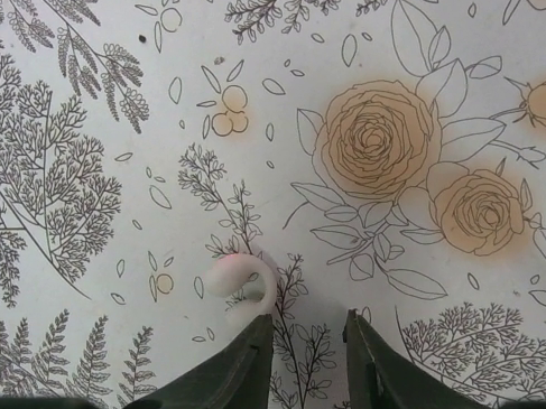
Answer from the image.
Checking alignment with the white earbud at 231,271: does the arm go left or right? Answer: Left, judging by the image.
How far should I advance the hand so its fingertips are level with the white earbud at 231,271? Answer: Approximately 0.7 inches.
